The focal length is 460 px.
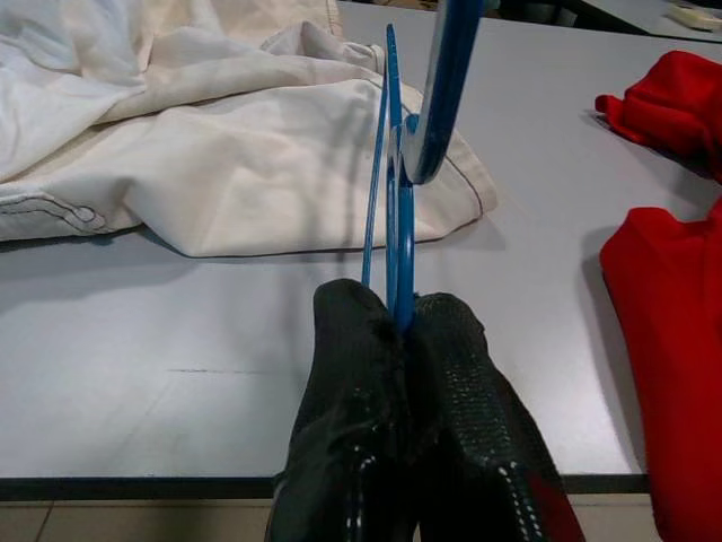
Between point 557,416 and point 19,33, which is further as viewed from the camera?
point 19,33

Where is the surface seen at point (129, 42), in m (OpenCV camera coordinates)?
(-0.143, -0.137, 0.275)

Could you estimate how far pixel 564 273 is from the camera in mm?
250

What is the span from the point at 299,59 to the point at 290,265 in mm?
168

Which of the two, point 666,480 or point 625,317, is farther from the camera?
point 625,317

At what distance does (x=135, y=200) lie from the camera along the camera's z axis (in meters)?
0.21

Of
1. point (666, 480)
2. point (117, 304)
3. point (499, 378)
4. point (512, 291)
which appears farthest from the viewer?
point (512, 291)

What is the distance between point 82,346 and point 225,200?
9.4cm

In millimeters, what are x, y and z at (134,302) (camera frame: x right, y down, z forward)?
(-100, 15, 198)

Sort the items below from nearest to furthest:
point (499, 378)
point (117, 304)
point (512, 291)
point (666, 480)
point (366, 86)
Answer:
1. point (499, 378)
2. point (666, 480)
3. point (117, 304)
4. point (512, 291)
5. point (366, 86)

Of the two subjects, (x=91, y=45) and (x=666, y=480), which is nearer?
(x=666, y=480)

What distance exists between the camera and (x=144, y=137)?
0.24 metres

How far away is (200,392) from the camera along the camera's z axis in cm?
17.1

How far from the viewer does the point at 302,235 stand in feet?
0.76

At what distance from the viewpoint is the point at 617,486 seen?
171 mm

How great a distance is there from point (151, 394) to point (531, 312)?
17.3 cm

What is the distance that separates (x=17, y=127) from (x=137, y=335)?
0.11 m

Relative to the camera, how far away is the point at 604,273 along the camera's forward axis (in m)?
0.25

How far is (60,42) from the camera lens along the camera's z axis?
25.0cm

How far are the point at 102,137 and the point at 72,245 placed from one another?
0.202 feet

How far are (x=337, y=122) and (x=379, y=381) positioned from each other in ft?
0.79

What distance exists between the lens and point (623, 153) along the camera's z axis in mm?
380

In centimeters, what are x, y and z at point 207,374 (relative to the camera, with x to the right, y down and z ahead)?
(-6.1, 4.1, 17.7)
